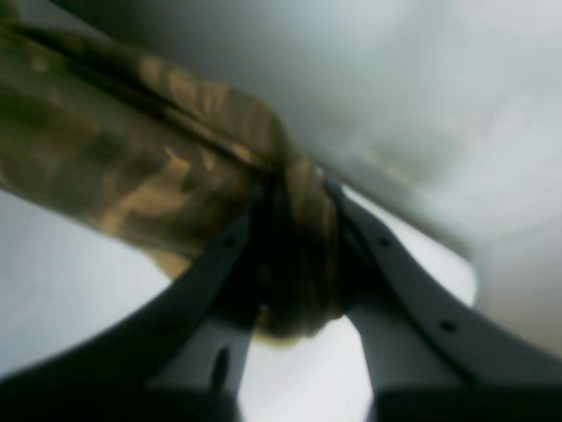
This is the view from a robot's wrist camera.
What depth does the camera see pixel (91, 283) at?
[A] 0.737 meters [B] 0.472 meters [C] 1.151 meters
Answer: B
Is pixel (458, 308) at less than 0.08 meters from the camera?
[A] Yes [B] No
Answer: A
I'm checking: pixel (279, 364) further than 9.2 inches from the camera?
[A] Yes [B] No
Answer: A
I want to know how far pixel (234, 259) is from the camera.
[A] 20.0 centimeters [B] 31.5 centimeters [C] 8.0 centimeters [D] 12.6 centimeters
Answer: C
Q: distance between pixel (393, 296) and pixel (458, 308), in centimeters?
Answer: 1.3 centimeters.
